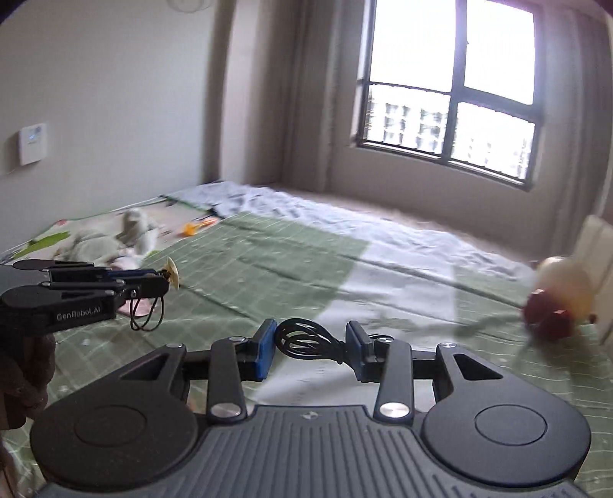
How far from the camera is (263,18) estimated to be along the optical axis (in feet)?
4.745

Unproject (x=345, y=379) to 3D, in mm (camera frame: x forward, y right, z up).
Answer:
(446, 55, -199)

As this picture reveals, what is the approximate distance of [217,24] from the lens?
124.6 cm

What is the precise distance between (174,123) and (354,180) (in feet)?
4.413

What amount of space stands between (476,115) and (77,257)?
2.283 metres

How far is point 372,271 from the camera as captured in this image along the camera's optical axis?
2.611ft

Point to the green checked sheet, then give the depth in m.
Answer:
(268, 261), 0.791 m

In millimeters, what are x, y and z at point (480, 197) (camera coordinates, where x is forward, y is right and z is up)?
(1696, 1163, 428)

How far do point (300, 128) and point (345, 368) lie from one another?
199.6 cm

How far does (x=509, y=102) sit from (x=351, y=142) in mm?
1260

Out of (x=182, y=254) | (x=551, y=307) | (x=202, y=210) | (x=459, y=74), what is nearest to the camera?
(x=551, y=307)

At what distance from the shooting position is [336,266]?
0.803 meters

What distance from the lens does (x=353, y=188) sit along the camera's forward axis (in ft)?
7.002

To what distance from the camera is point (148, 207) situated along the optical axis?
1140 millimetres

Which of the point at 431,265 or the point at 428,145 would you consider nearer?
the point at 431,265

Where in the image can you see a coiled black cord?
(307, 339)

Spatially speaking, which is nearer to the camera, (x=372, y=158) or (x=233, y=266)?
(x=233, y=266)

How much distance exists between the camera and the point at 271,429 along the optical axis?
0.051 metres

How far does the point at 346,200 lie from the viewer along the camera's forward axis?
1.946 meters

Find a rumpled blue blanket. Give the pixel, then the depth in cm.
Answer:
(268,207), 123.8 cm
